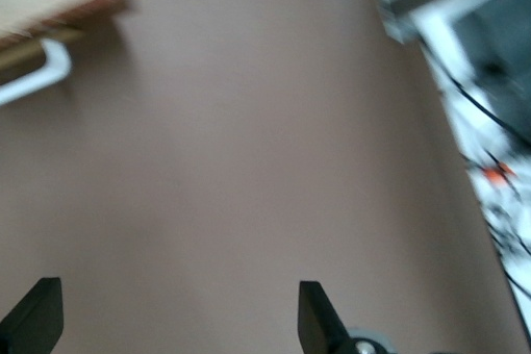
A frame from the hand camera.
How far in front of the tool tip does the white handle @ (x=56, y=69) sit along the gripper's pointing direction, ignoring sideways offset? 8.6 in.
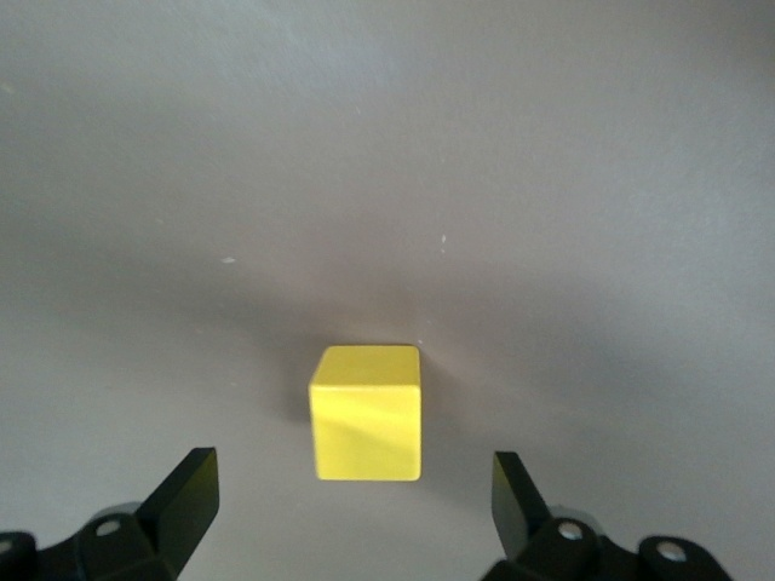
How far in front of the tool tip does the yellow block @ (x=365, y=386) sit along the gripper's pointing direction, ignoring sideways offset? 2.0 in.
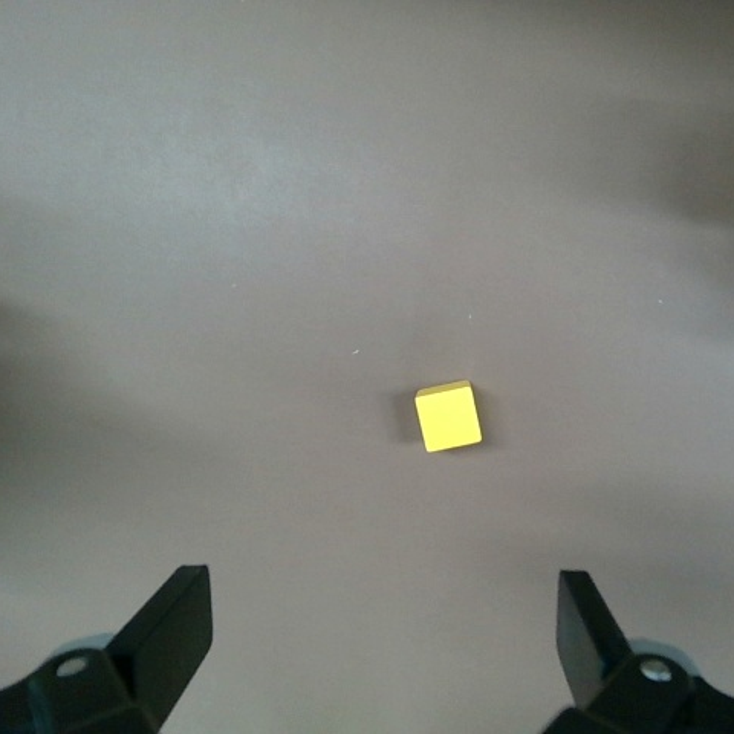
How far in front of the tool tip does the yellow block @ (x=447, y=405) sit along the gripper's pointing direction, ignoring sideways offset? 13.7 in.
